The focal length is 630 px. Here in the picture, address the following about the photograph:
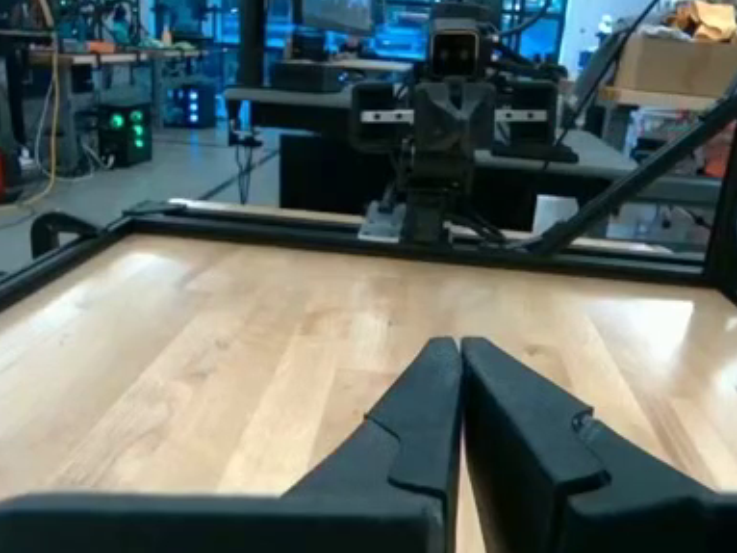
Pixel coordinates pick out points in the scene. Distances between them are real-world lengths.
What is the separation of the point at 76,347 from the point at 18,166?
362.5cm

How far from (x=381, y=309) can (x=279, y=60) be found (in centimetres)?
74.8

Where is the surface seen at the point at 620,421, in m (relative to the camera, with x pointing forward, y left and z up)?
(0.429, -0.177, -0.102)

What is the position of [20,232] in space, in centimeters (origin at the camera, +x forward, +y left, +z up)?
(292.4, 158.9, 20.3)

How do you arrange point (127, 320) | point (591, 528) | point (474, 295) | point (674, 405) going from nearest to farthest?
1. point (591, 528)
2. point (674, 405)
3. point (127, 320)
4. point (474, 295)

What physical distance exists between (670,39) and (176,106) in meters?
3.660

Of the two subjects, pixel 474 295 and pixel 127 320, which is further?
pixel 474 295

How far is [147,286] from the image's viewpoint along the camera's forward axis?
590mm

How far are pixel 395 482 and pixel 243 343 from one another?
451mm

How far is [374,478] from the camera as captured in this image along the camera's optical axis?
0.201 ft

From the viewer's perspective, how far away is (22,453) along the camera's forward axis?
36.8 cm

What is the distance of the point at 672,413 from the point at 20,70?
13.820 feet

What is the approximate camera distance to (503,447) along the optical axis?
0.081 metres

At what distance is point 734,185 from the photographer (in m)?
0.701

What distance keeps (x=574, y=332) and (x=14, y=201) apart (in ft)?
11.485

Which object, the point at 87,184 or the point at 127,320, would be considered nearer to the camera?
the point at 127,320

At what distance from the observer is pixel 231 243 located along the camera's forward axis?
2.331ft

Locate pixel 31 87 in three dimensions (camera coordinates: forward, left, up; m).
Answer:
(3.860, 2.039, 1.145)

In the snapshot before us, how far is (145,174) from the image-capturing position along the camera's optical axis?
3905 millimetres

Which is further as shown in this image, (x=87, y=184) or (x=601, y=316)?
(x=87, y=184)

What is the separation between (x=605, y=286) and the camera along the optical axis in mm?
659

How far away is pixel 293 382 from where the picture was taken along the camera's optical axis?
45.1 cm

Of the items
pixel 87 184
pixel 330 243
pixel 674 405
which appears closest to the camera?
pixel 674 405
